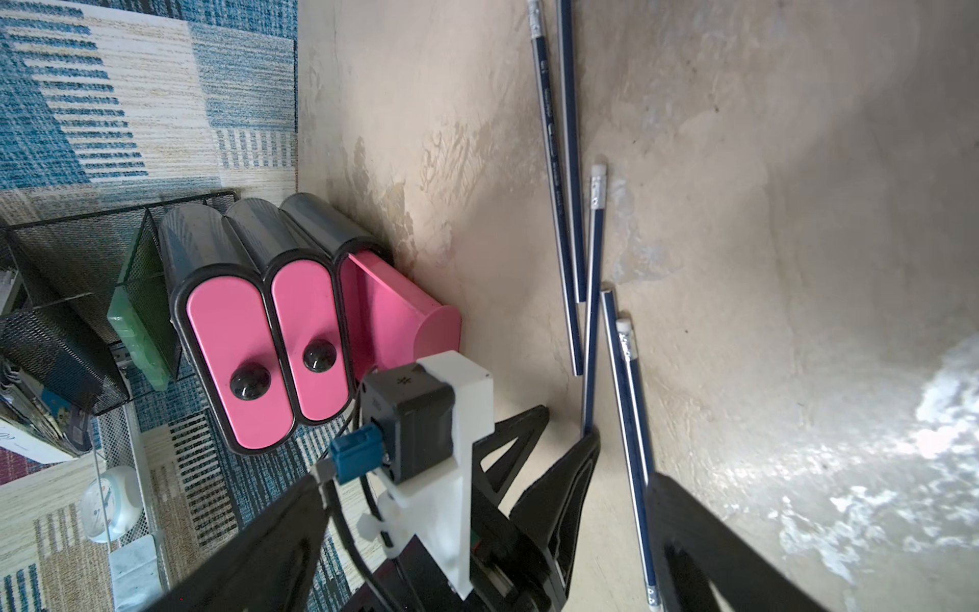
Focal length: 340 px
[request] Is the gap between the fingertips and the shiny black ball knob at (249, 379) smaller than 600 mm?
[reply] yes
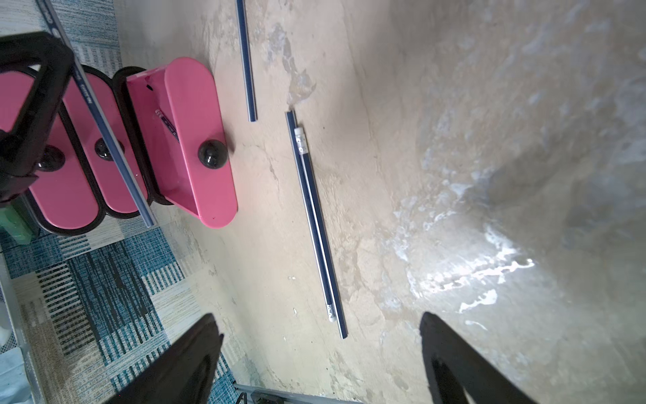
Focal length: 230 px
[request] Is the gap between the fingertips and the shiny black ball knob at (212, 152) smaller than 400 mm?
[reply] yes
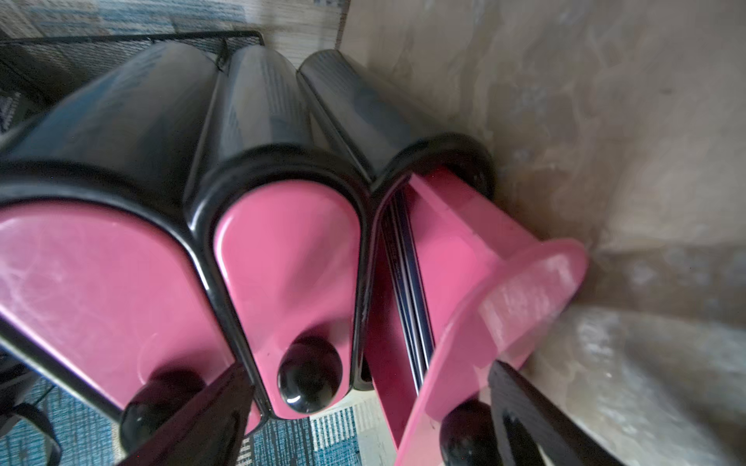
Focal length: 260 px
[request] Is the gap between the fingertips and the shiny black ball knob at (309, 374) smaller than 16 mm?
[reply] no
